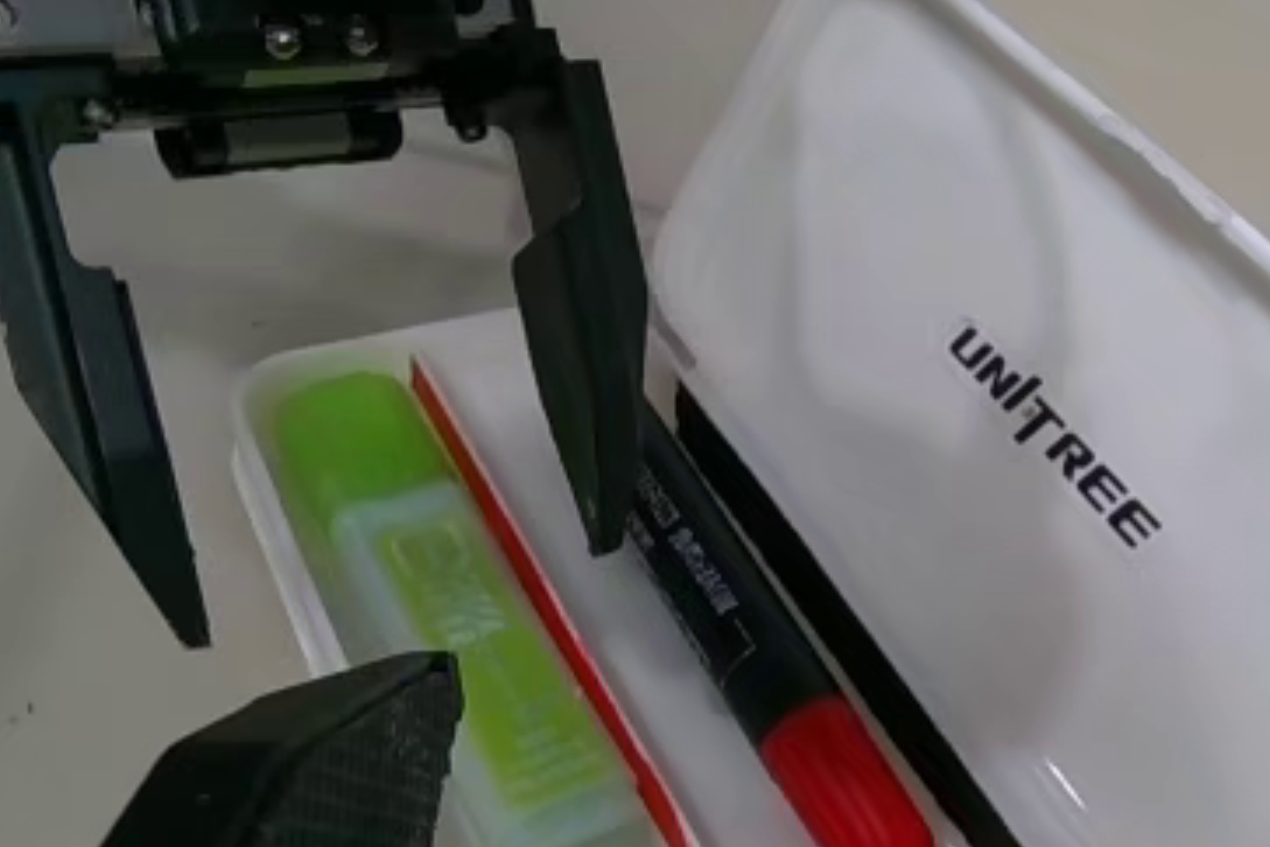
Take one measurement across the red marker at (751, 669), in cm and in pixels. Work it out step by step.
Actual size ~ 1.9 cm
Edge pixels: (718, 691), (806, 633)
Size in the image = sqrt((806 - 718)**2 + (691 - 633)**2) = 105 px
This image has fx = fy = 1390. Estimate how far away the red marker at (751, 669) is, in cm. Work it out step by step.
Distance = focal length * actual size / size in the image = 1390 * 1.9 / 105 = 25.2 cm
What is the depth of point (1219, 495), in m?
0.210
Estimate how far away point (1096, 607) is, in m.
0.228
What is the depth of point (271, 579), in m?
0.262
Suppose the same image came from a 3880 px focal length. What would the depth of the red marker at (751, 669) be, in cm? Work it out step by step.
Distance = focal length * actual size / size in the image = 3880 * 1.9 / 105 = 70.2 cm
